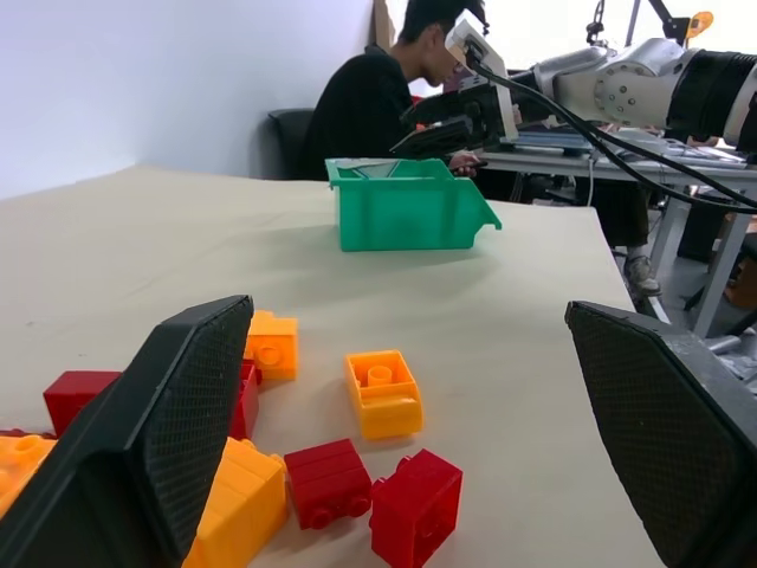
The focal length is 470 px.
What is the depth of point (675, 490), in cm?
6.7
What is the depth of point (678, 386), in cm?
6.6
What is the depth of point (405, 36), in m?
1.190
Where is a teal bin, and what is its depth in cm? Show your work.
Location: (445, 204)
Edges: (337, 205), (487, 205)
Size in the image = 487 − 337 = 150 px
True size ≈ 14.6 cm
Distance = focal length × true size ÷ size in the image = 470 × 14.6 ÷ 150 = 45.7 cm
